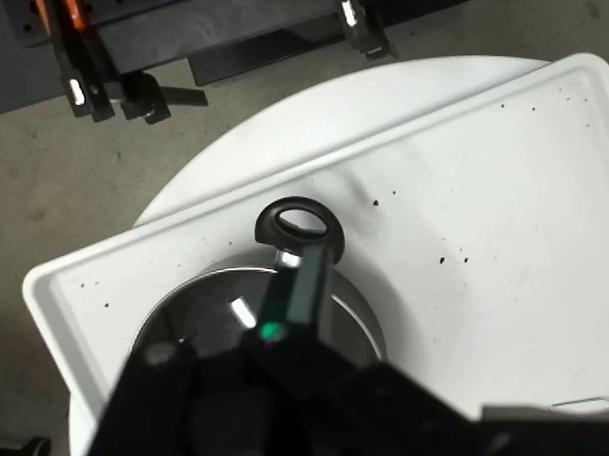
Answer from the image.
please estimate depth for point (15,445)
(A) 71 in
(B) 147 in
(A)
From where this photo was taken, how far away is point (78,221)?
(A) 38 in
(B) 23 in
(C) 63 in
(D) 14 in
(C)
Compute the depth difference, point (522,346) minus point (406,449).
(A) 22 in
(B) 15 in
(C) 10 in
(A)
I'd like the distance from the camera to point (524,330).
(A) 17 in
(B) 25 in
(B)
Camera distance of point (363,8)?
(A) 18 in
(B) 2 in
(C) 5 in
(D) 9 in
(A)
